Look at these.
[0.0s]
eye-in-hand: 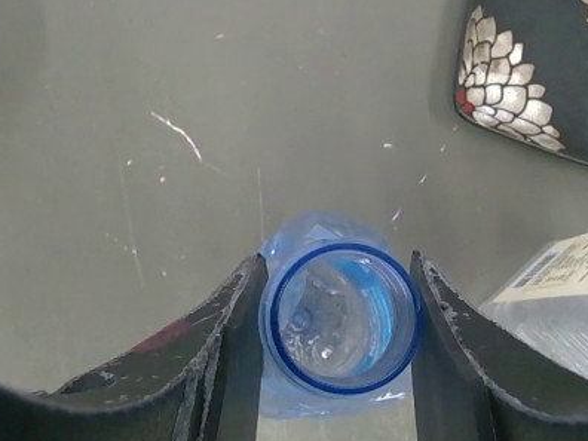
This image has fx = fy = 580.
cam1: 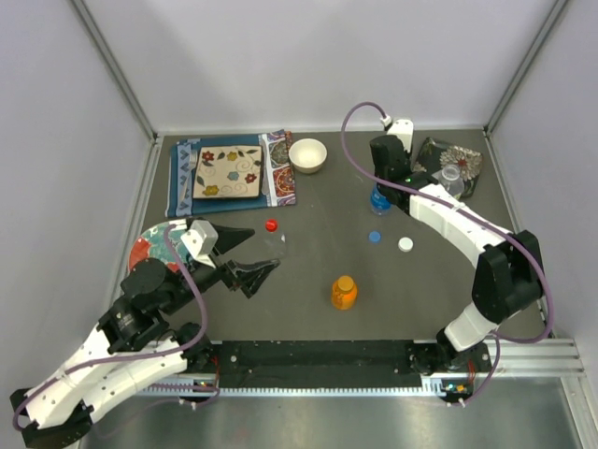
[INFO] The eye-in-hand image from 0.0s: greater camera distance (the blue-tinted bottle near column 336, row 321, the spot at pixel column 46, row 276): the spot at pixel column 46, row 276
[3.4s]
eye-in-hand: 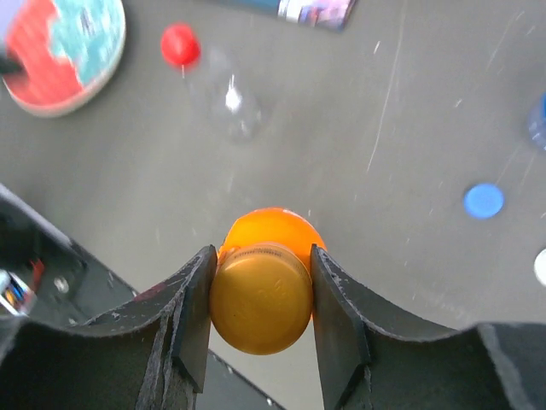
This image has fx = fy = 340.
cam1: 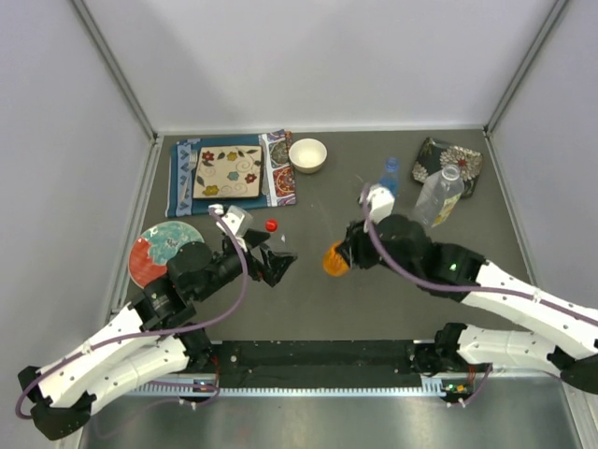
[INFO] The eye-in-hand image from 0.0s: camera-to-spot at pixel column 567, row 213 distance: 334mm
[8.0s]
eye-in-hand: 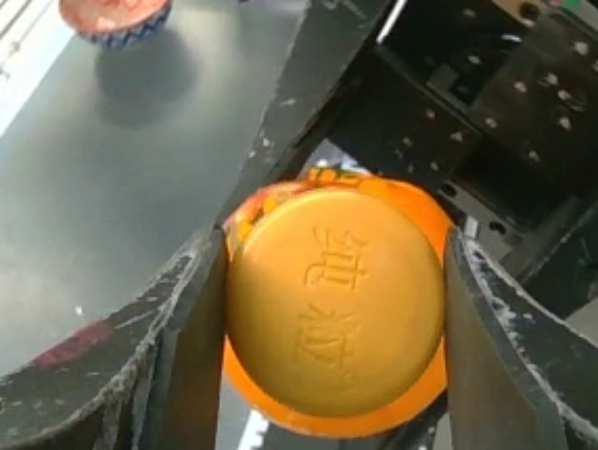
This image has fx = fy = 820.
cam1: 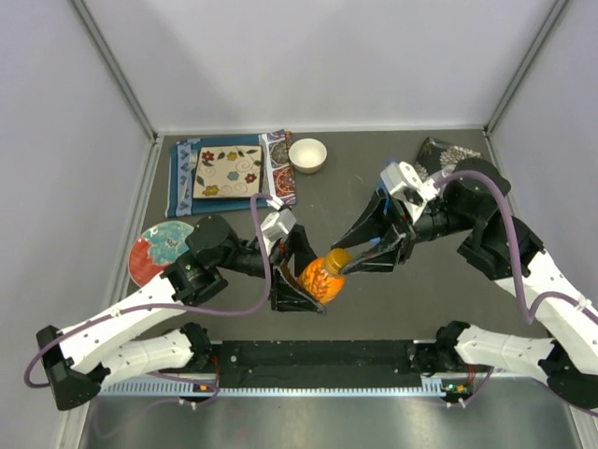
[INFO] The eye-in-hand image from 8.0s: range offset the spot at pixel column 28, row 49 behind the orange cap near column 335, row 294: 742mm
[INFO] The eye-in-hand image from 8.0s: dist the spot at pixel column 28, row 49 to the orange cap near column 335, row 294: 823mm
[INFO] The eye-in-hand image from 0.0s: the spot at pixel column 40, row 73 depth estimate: 346mm
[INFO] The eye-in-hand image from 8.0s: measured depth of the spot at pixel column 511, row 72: 201mm
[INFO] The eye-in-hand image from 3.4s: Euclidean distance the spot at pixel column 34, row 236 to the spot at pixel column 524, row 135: 595mm
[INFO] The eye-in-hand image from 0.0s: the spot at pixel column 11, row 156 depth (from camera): 338mm
